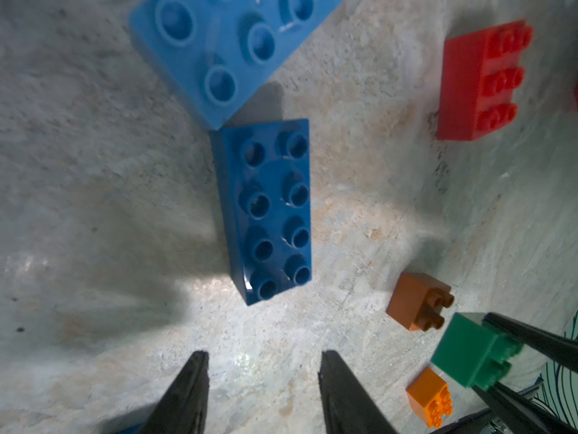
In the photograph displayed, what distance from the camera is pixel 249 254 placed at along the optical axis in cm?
8.8

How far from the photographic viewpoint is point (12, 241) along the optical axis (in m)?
0.065

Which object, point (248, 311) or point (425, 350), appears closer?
point (248, 311)

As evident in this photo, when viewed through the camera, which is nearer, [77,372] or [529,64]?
[77,372]

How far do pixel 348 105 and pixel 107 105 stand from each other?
97 mm

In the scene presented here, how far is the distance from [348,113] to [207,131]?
67 mm

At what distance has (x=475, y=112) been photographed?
0.455 ft

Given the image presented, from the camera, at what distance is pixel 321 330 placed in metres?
0.155

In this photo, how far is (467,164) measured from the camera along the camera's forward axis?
0.601ft

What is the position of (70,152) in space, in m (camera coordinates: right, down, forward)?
(-0.067, -0.018, 0.068)

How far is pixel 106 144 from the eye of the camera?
0.236 ft

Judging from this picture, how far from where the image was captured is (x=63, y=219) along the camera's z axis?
2.79 inches

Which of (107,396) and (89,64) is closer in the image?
(89,64)

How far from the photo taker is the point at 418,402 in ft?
0.774

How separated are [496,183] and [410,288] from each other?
0.114 metres

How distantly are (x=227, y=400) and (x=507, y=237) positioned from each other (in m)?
0.283

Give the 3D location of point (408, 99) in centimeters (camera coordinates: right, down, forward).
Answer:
(6.2, -5.8, 13.6)

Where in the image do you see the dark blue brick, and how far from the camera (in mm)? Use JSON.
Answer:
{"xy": [267, 210], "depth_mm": 84}
